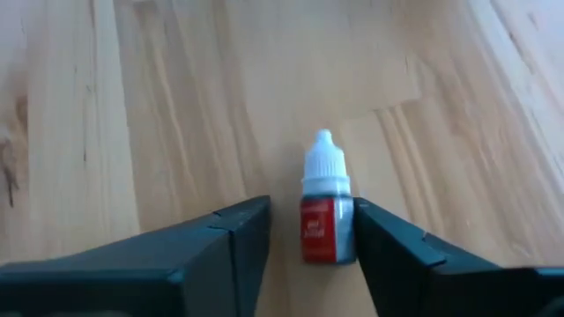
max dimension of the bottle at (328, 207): 4.7 cm
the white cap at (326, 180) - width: 1.4 cm
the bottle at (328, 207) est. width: 1.6 cm
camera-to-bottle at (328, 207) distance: 9.3 cm
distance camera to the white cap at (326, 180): 9.7 cm
